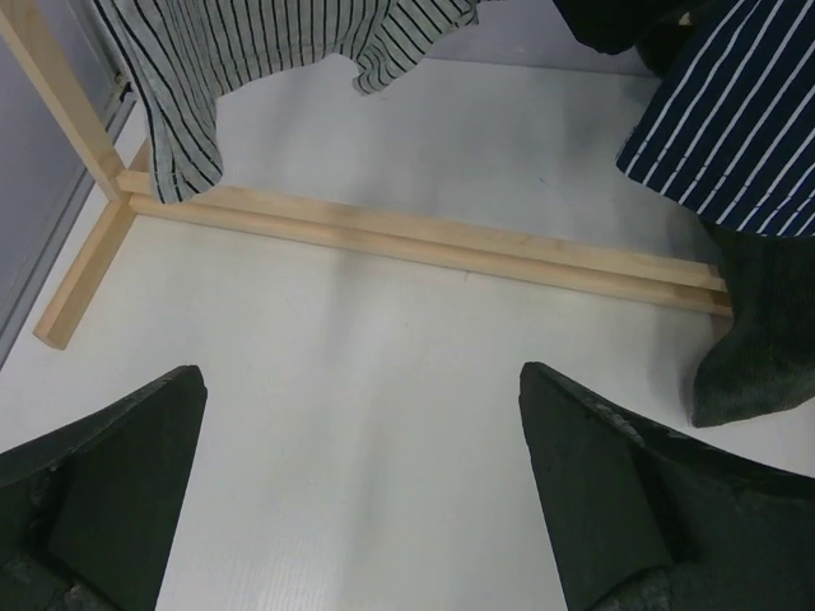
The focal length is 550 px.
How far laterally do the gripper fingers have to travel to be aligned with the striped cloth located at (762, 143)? Should be 4.6 in to the right.
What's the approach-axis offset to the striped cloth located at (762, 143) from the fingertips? The striped cloth located at (762, 143): 2.2 in.
